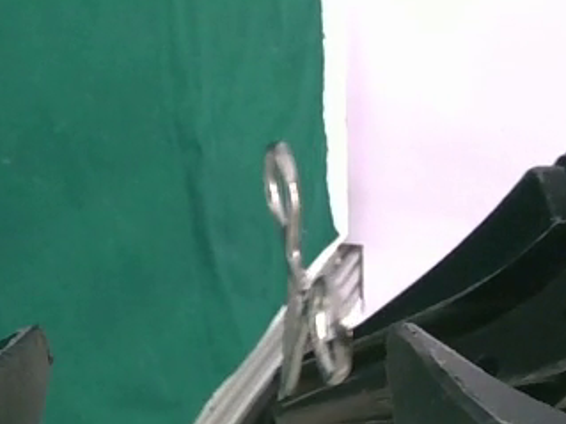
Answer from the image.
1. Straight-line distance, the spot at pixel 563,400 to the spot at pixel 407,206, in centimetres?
66.6 centimetres.
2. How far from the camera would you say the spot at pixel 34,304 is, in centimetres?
33.0 centimetres.
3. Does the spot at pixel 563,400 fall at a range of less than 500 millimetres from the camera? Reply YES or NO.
YES.
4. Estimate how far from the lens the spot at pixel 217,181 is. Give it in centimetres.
50.2 centimetres.
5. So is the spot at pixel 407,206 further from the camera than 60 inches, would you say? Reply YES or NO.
NO.
